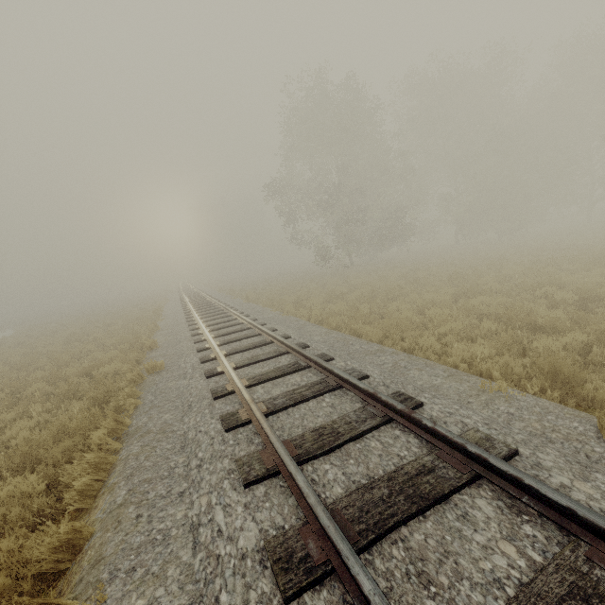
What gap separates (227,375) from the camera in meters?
6.30

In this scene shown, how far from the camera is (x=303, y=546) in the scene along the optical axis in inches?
93.5

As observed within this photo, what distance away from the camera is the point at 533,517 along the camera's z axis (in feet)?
7.69

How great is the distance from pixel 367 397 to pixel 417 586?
2.44 m

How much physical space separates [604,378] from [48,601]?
24.4ft

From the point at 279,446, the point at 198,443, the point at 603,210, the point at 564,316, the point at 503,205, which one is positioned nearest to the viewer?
the point at 279,446

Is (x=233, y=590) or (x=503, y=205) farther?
(x=503, y=205)

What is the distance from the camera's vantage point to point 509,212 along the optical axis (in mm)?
28984

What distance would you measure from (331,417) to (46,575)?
342cm

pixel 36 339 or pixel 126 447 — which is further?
pixel 36 339

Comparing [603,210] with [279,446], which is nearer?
[279,446]

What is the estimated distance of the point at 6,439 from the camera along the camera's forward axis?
19.9ft

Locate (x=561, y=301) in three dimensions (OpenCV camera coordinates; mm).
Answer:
(6918, -38, 8094)

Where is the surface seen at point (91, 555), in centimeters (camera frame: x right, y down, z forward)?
(-208, 249, 298)

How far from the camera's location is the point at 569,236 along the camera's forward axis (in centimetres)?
2316

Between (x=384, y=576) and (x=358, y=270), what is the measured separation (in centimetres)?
2584

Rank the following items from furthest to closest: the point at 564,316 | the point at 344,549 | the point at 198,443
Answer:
the point at 564,316
the point at 198,443
the point at 344,549

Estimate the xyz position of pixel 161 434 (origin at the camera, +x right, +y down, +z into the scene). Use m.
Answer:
(-2.28, 2.12, 4.87)

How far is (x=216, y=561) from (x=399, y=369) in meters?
4.16

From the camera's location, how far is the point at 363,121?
2411 cm

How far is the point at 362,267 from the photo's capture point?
2933cm

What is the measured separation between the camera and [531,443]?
10.3ft
